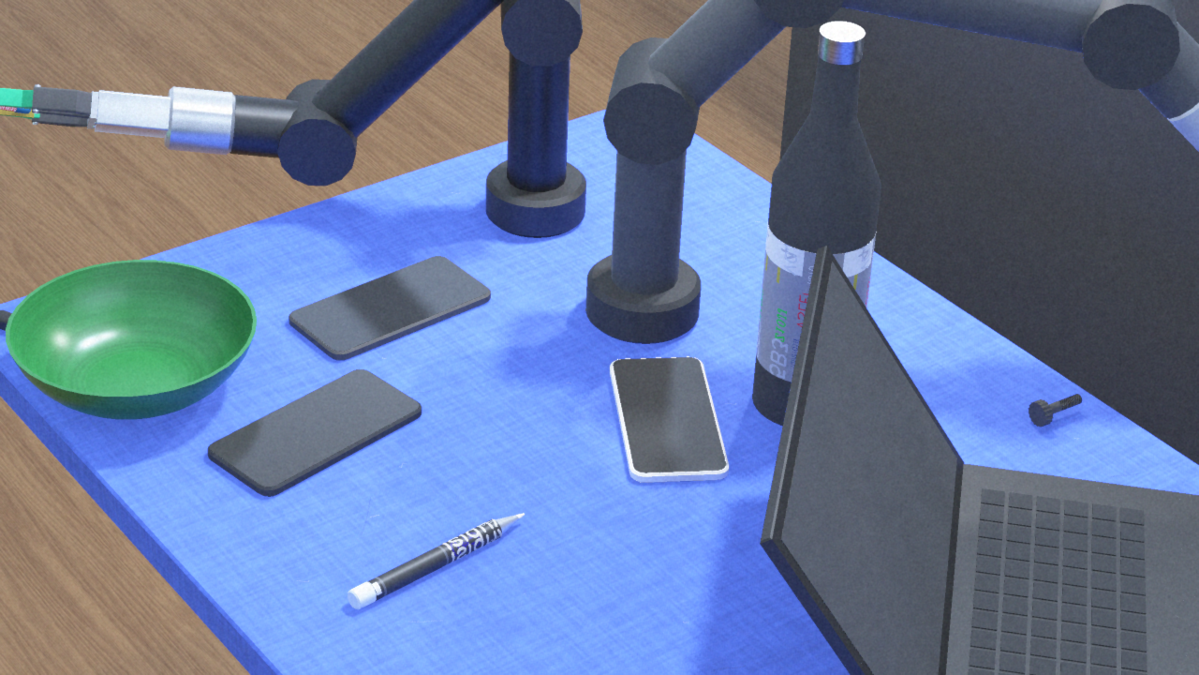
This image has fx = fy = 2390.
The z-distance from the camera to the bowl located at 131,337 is 1.8 m.
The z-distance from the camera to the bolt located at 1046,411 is 1.7 m.
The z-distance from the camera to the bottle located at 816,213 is 1.6 m.
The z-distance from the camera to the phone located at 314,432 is 1.7 m.
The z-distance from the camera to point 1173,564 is 1.6 m.
